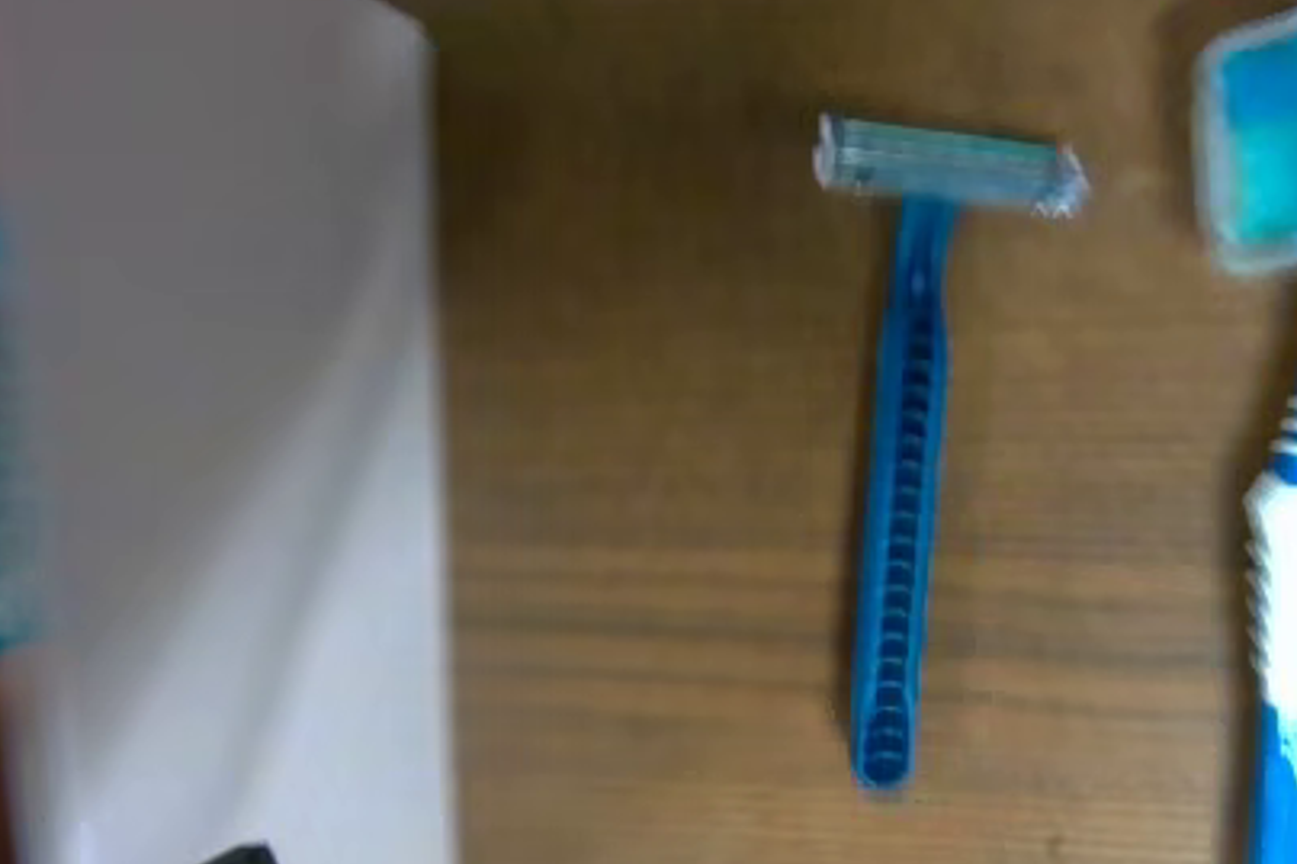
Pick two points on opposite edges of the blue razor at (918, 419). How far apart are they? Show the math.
True size ≈ 11.6 cm
Edges: (870, 788), (956, 135)
Size in the image = √((956 − 870)² + (788 − 135)²) = 659 px
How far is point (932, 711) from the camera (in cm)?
19.6
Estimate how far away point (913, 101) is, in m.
0.18
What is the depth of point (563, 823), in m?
0.22
